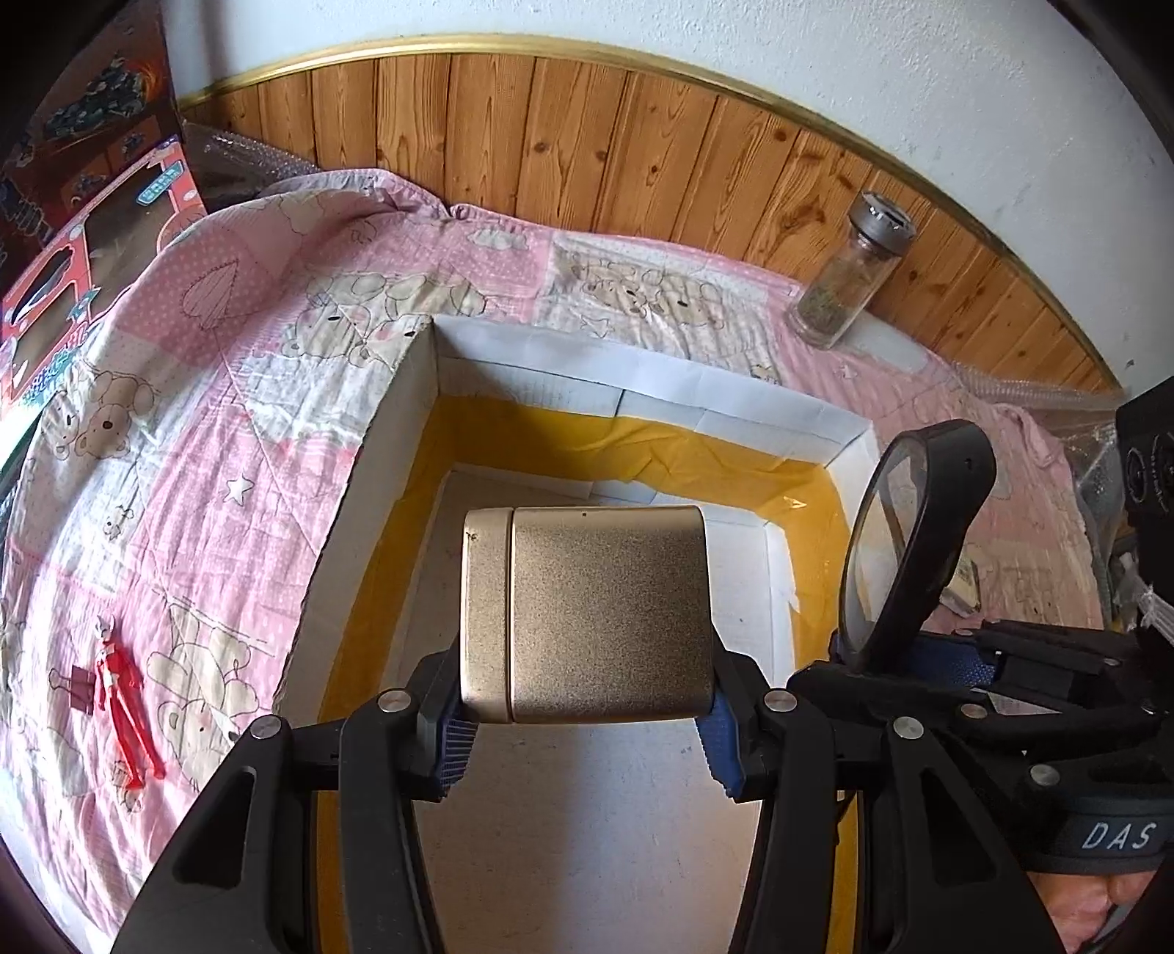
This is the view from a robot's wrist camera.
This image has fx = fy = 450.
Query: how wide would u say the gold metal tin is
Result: Something like 0.051 m.
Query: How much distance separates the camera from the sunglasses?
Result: Approximately 0.083 m.
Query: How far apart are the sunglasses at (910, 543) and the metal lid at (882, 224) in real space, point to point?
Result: Just about 0.387 m.
